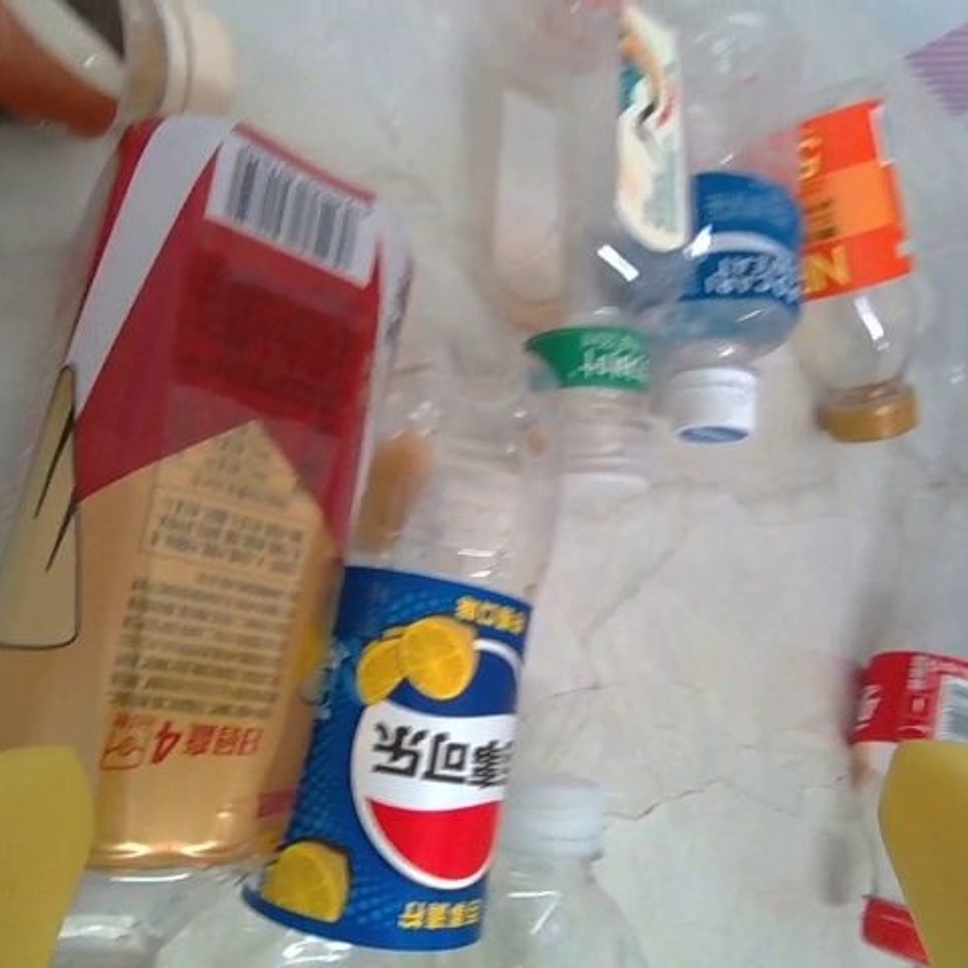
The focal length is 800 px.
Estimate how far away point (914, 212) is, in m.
0.51
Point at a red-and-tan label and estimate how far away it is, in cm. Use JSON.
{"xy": [856, 226], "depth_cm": 33.9}
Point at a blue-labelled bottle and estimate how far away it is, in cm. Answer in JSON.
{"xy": [376, 876], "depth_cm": 16.1}
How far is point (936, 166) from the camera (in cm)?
53.8
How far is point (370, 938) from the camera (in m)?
0.16
